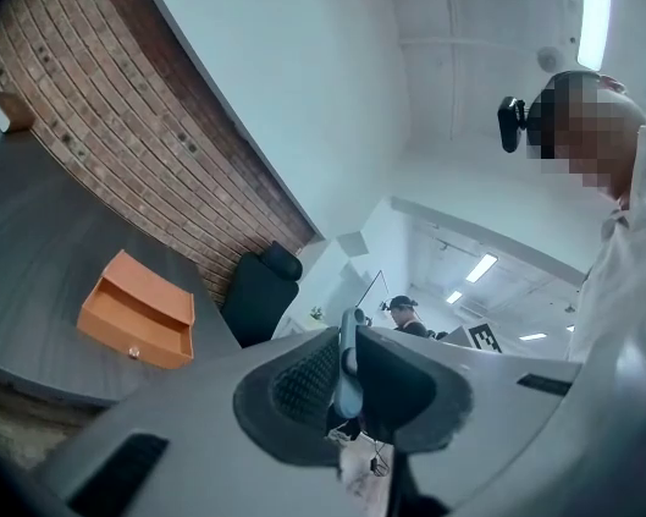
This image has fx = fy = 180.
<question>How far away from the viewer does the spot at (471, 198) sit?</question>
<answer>Estimated at 1.16m.</answer>
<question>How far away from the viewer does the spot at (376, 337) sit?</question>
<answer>Estimated at 0.09m.</answer>
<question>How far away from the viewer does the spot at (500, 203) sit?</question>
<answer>Estimated at 1.03m.</answer>
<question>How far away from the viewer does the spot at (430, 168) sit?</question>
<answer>Estimated at 1.46m.</answer>
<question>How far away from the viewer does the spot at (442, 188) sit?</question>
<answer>Estimated at 1.32m.</answer>
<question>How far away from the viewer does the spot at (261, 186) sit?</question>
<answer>Estimated at 1.01m.</answer>
